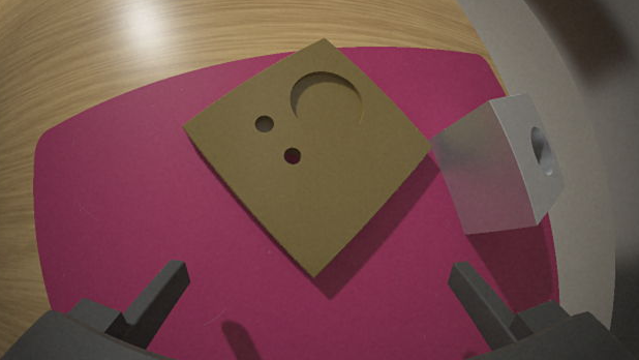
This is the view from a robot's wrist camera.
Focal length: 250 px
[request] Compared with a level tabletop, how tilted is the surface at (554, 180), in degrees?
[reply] 1
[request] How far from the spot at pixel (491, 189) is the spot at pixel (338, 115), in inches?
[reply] 3.6
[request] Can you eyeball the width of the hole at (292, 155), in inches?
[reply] 0.3
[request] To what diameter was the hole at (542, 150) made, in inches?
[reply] 1.1
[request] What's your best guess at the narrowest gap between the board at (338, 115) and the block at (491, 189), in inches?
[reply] 0.2
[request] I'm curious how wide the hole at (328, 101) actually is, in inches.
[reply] 1.6
